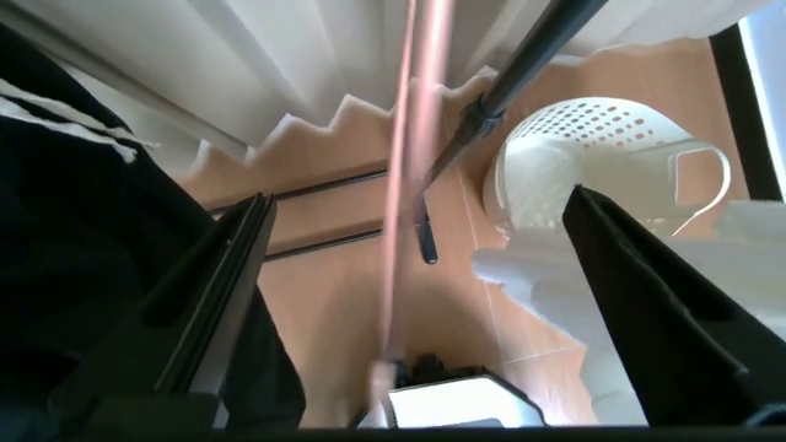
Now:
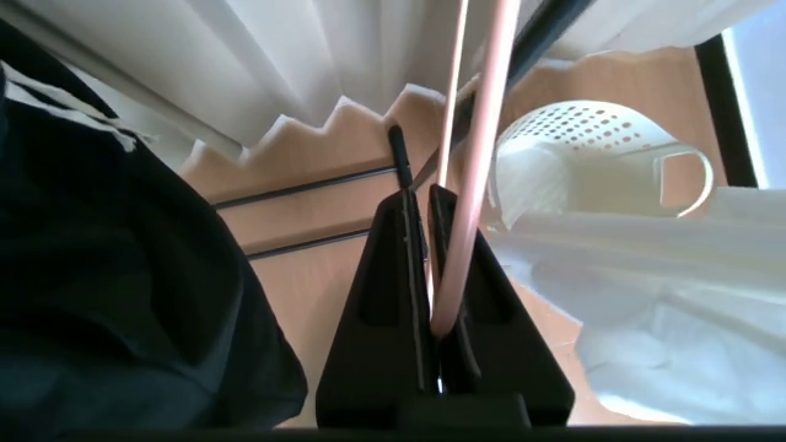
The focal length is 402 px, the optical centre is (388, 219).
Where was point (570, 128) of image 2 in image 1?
[580, 125]
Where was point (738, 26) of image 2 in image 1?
[753, 17]
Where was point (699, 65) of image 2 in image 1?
[714, 57]
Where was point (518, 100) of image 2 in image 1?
[528, 98]
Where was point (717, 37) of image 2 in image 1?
[733, 27]
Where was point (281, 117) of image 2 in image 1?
[286, 116]
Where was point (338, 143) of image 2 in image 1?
[344, 142]
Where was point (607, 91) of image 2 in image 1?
[618, 87]
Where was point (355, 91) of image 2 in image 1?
[360, 89]
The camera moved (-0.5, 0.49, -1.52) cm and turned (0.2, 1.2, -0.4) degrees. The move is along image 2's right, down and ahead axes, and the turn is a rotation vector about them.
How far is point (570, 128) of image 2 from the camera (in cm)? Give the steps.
Same point in image 1: (580, 125)
Lens distortion: small
Corrected for the turn = (580, 125) rotated by (-0.2, -1.2, 0.4) degrees = (570, 129)
Disparity in y = 129 - 128 = 1 px, too small to triangulate
Depth ≈ 101.1 cm
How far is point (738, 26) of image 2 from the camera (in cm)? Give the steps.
Same point in image 1: (753, 17)
Lens distortion: small
Corrected for the turn = (753, 17) rotated by (-0.2, -1.2, 0.4) degrees = (739, 25)
Disparity in x = 739 - 738 = 1 px, too small to triangulate
Depth ≈ 107.8 cm
